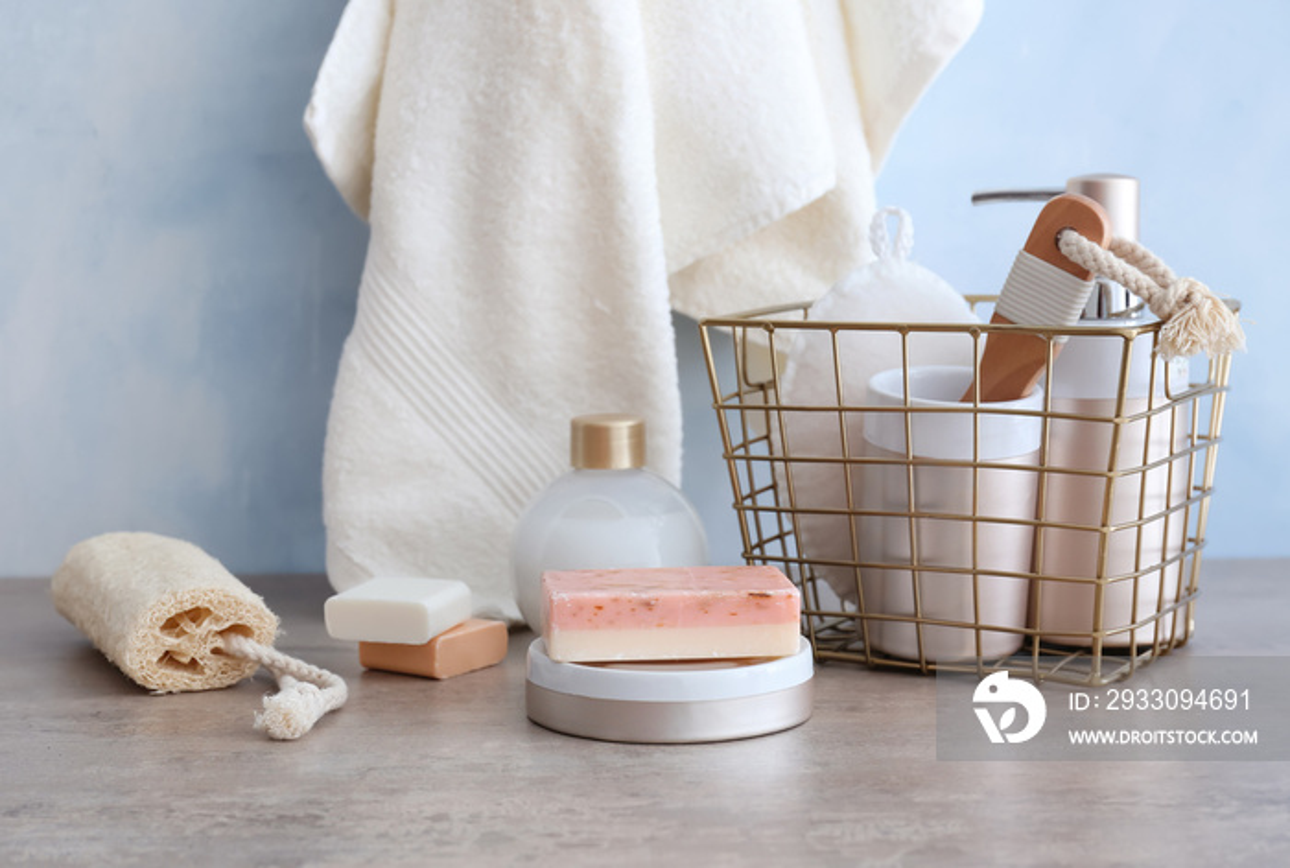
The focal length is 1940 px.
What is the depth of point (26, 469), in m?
0.959
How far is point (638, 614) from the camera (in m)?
0.675
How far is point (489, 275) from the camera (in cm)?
85.3
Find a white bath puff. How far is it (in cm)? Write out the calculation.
Pixel: (844, 386)
Edge pixels: (800, 551), (907, 216)
Span in pixels = sqrt((907 - 800)^2 + (551 - 216)^2) = 352 px
True span: about 14.1 cm
Depth = focal length * true span / span in pixels = 1940 * 14.1 / 352 = 77.7 cm
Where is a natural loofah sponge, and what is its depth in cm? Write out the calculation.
Pixel: (161, 610)
Edge pixels: (61, 566), (271, 644)
Span in pixels = sqrt((271 - 61)^2 + (644 - 566)^2) = 224 px
True span: about 8.7 cm
Depth = focal length * true span / span in pixels = 1940 * 8.7 / 224 = 75.3 cm
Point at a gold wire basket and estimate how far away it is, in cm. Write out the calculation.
Pixel: (973, 511)
Edge pixels: (723, 448), (1202, 544)
Span in pixels = sqrt((1202 - 723)^2 + (544 - 448)^2) = 489 px
True span: about 18.9 cm
Depth = focal length * true span / span in pixels = 1940 * 18.9 / 489 = 75.0 cm
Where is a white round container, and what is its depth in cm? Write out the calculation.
Pixel: (946, 516)
Edge pixels: (942, 365), (949, 660)
Span in pixels = sqrt((949 - 942)^2 + (660 - 365)^2) = 295 px
True span: about 11.2 cm
Depth = focal length * true span / span in pixels = 1940 * 11.2 / 295 = 73.7 cm
